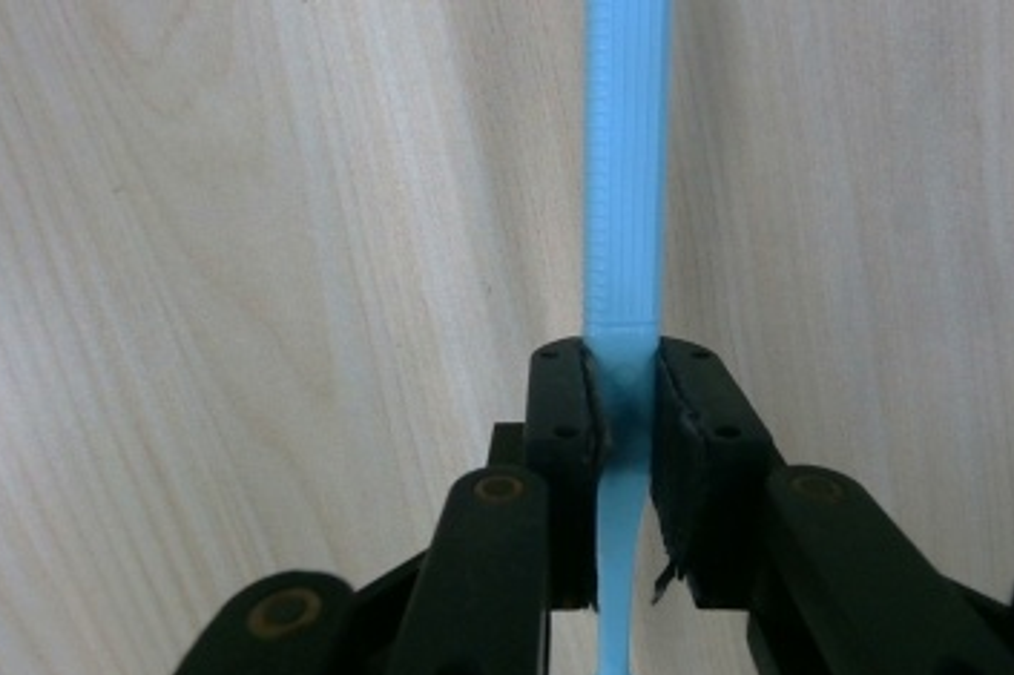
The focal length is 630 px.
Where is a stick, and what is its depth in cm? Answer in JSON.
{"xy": [621, 259], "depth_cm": 8.5}
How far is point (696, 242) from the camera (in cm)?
14.7
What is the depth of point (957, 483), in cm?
15.6
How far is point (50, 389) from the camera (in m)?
0.16
